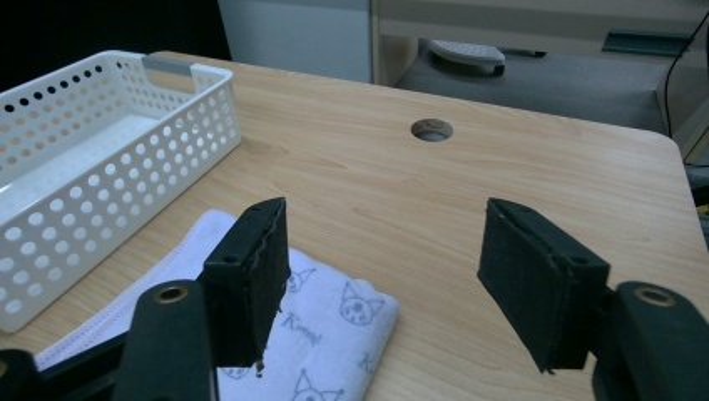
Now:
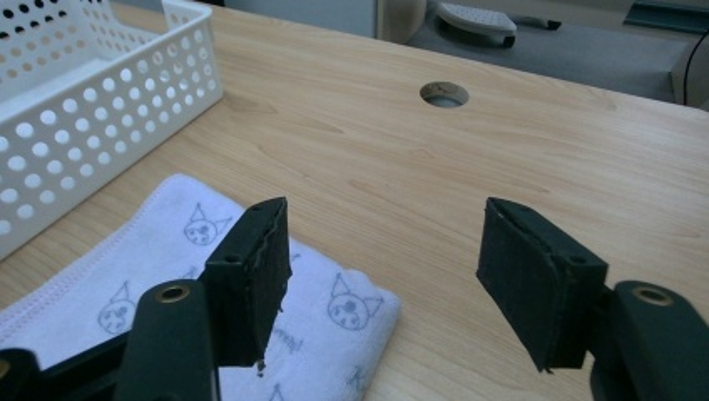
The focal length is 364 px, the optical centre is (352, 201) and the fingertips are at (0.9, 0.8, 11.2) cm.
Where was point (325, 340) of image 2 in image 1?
[339, 333]
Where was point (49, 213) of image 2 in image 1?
[107, 246]
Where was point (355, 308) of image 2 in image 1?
[362, 308]
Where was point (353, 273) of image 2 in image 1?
[359, 281]
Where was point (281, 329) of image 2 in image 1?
[304, 327]
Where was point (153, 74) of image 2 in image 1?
[187, 128]
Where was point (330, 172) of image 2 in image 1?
[336, 202]
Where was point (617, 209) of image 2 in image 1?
[582, 221]
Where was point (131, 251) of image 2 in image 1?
[179, 273]
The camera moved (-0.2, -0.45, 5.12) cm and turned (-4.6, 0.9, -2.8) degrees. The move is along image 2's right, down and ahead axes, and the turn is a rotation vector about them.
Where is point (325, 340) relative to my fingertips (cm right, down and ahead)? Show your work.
Same point in image 1: (339, 333)
Lens distortion: small
Corrected for the turn = (339, 333) rotated by (4.6, -0.9, 2.8) degrees = (328, 300)
Parallax in y = 300 - 340 = -40 px
Pixels from centre = 300 - 201 = 99 px
Depth = (focal length * move down - pixels from centre * move ahead) / parallax = (364 * (-0.45) - 99 * 5.12) / (-40) = (-163.8 - 506.88) / (-40) = -670.68 / (-40) = 16.8 cm
Right of the camera = (x - centre x) * depth / focal length = (325 - 352) * 16.8 / 364 = -1.2 cm
Down from the camera = (y - centre y) * depth / focal length = (340 - 201) * 16.8 / 364 = 6.4 cm
Offset = (right, down, depth) - fingertips = (-1.2, 6.4, 16.8) - (0.9, 0.8, 11.2) = (-2.1, 5.6, 5.6) cm
Is that point where the fingertips would close? no
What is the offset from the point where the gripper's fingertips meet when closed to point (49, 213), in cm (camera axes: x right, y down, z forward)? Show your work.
Same point in image 1: (107, 246)
Lens distortion: small
Corrected for the turn = (107, 246) rotated by (4.6, -0.9, 2.8) degrees = (99, 205)
Parallax in x = 99 - 49 = 50 px
Pixels from centre = 99 - 352 = -253 px
Depth = (focal length * move right - pixels from centre * move ahead) / parallax = (364 * (-0.2) - (-253) * 5.12) / 50 = (-72.8 - (-1295.36)) / 50 = 1222.56 / 50 = 24.5 cm
Right of the camera ~ -20.7 cm
Down from the camera ~ 0.8 cm
Offset = (right, down, depth) - fingertips = (-20.7, 0.8, 24.5) - (0.9, 0.8, 11.2) = (-21.6, 0.0, 13.3) cm
Is that point where the fingertips would close? no
